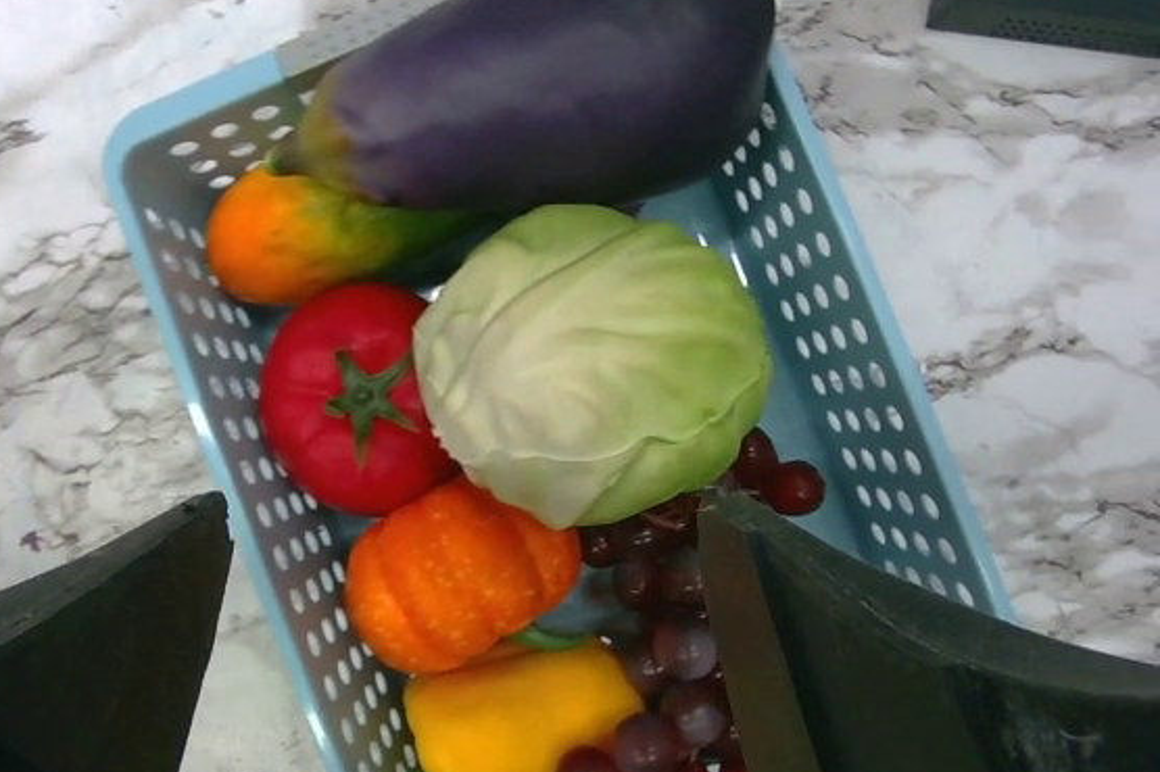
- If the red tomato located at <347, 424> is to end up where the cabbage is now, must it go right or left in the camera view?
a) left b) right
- b)
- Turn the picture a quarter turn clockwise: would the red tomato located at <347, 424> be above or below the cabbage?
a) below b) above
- b)
